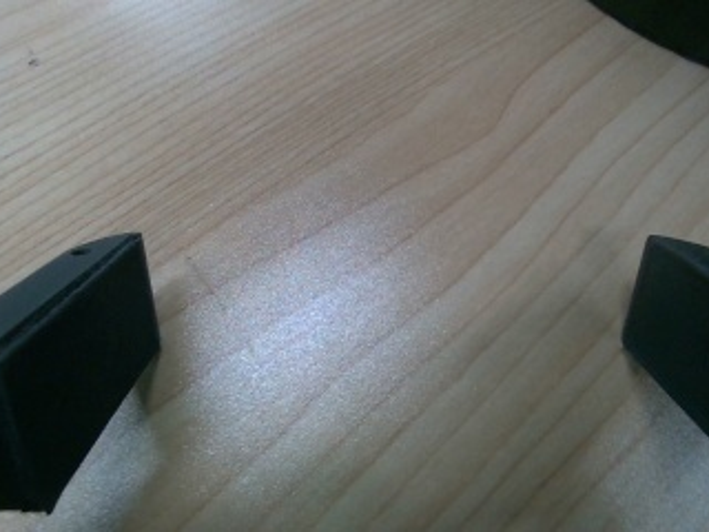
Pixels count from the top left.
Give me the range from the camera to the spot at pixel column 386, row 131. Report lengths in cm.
11.5 centimeters

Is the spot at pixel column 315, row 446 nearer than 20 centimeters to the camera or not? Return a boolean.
true

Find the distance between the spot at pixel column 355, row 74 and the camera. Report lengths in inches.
4.8 inches

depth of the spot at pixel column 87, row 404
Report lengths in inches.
2.7 inches

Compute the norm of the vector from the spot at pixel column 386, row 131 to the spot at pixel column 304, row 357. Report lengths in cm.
5.7 centimeters

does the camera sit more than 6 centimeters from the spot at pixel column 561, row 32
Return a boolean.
true

